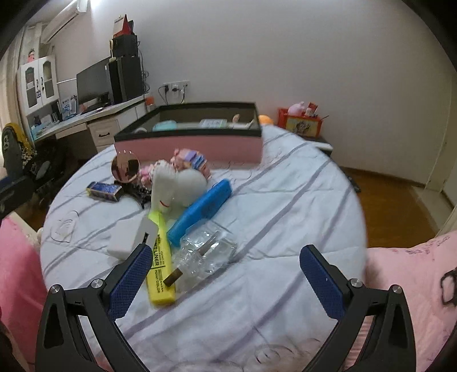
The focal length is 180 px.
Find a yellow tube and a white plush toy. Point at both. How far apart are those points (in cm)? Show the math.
Yellow tube: pixel (160, 295), depth ≈ 11.6 cm
White plush toy: pixel (181, 187), depth ≈ 18.9 cm
Gap across the image ≈ 8.6 cm
Depth gap = 18.9 - 11.6 = 7.3 cm
Straight-line distance = √(gap across the image² + depth gap²) = √(8.6² + 7.3²) = 11.3 cm
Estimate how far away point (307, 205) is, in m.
0.202
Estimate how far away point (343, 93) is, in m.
1.077
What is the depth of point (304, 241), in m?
0.162
